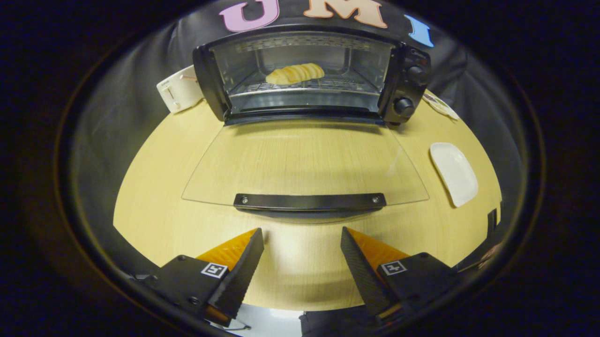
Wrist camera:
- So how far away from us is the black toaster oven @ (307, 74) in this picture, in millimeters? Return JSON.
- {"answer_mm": 188}
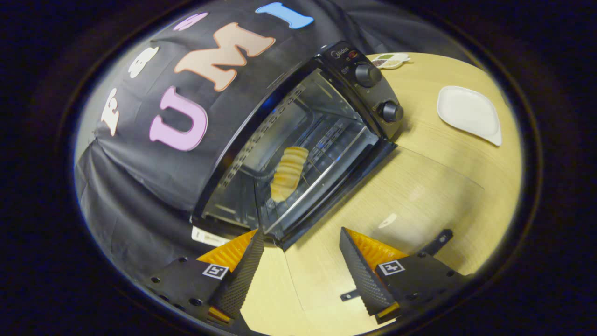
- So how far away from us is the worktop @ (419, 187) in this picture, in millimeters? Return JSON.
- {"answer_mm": 159}
